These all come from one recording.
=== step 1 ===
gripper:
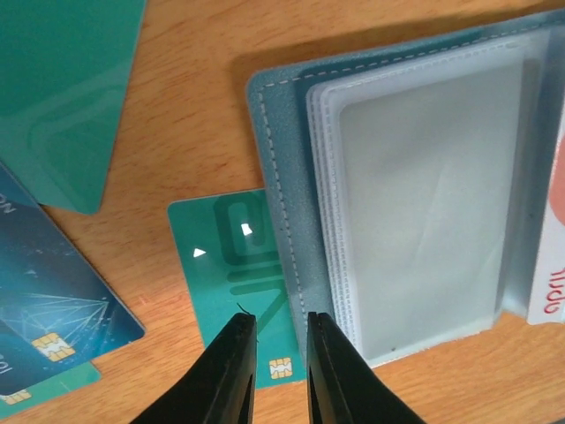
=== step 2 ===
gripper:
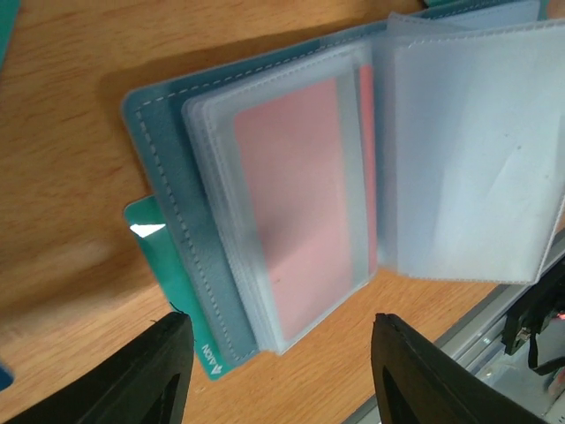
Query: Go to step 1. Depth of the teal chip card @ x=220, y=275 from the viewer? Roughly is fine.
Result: Maybe 11cm.
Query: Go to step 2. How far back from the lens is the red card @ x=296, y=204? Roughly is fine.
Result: The depth is 12cm.
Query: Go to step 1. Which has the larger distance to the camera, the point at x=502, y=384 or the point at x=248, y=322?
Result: The point at x=502, y=384, by depth.
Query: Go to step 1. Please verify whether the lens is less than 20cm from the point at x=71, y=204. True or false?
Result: true
